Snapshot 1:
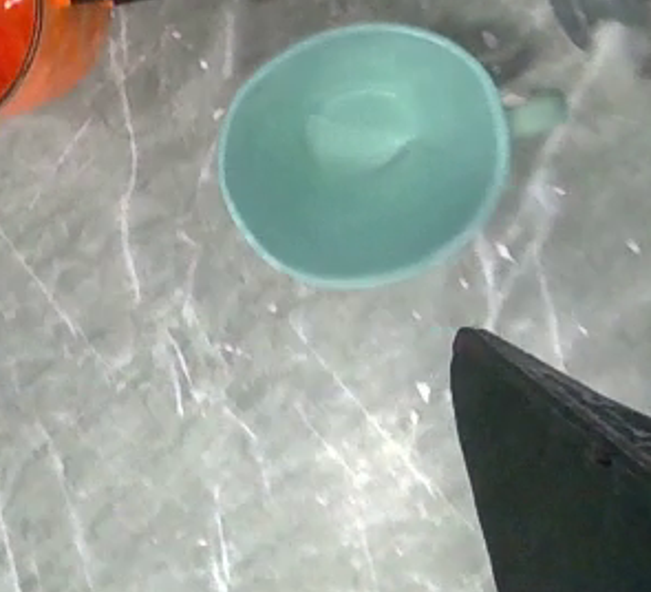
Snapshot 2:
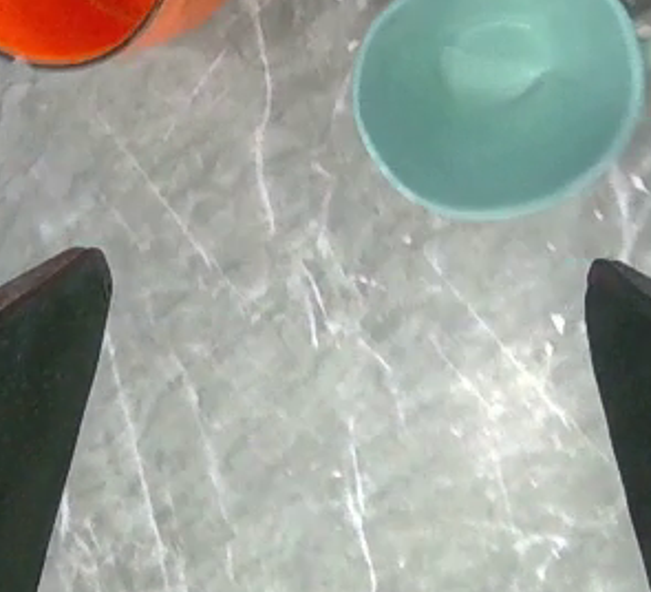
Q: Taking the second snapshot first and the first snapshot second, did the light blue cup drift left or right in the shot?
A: left
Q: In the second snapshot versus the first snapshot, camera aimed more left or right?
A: left
